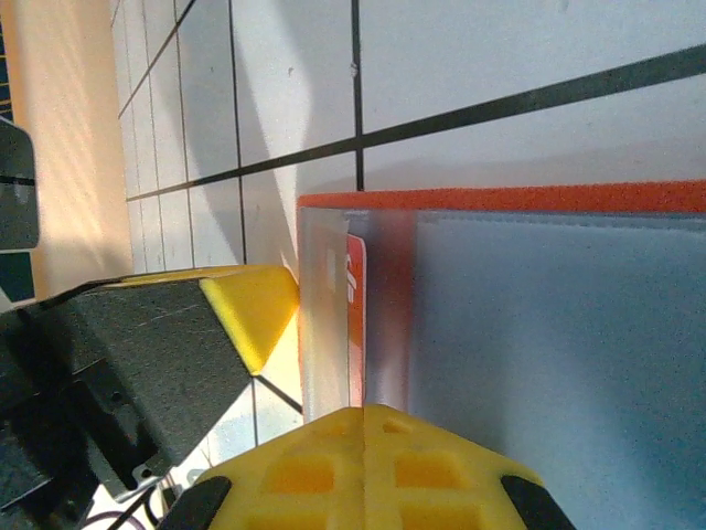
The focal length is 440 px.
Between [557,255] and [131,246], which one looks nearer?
[557,255]

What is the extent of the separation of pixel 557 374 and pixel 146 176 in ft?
1.409

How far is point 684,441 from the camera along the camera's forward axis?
0.208 ft

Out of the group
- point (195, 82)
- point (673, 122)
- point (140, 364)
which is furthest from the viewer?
point (195, 82)

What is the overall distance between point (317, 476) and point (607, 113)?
0.076 m

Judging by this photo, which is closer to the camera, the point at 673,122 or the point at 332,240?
the point at 673,122

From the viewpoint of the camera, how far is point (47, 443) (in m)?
0.114

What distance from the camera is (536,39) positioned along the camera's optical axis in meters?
0.079

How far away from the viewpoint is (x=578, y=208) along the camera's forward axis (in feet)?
0.244

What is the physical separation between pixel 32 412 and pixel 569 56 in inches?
5.81

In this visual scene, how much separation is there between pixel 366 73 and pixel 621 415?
4.00 inches

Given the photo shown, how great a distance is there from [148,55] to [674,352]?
40.9cm

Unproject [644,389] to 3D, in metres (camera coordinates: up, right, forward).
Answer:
(-0.018, 0.045, 0.066)

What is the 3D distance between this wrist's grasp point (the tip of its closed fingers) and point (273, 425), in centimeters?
12.8

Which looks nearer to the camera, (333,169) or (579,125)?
(579,125)

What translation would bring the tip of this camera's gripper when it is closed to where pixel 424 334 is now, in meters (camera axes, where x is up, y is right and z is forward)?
(0.019, 0.015, 0.012)

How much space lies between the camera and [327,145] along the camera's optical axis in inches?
5.61

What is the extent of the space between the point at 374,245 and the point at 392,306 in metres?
0.017

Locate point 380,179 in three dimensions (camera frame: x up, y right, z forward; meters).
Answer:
(0.025, 0.008, 0.121)

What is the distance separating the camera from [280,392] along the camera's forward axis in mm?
195

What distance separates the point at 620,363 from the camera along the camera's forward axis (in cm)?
6.9

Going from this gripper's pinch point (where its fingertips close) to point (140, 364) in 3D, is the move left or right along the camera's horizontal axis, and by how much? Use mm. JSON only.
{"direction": "left", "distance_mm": 63}

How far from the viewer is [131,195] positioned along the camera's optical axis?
505 millimetres

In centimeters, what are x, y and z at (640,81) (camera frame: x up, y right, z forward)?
(2.9, 4.4, 6.6)

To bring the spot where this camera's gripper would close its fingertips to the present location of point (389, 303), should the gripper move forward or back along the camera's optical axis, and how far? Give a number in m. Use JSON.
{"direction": "forward", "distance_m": 0.022}

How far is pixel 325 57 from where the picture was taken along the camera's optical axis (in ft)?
0.452

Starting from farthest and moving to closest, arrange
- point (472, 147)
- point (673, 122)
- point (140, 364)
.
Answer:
point (140, 364), point (472, 147), point (673, 122)
